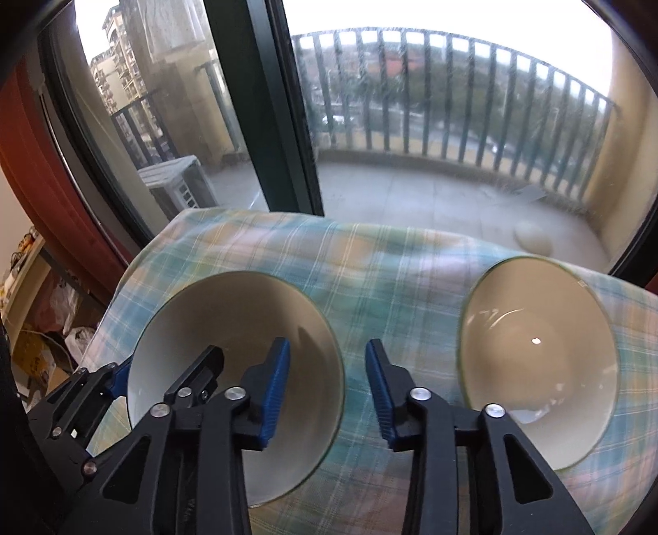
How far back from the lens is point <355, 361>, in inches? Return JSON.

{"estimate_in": 6.6}

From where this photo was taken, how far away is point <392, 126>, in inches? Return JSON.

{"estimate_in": 12.4}

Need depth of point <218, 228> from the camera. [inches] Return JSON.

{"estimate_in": 10.7}

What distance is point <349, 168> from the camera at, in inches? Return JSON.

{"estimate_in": 15.9}

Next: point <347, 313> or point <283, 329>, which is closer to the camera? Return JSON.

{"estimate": "point <283, 329>"}

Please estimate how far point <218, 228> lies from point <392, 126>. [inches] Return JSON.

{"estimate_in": 11.1}

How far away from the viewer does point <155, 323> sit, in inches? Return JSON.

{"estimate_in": 5.0}

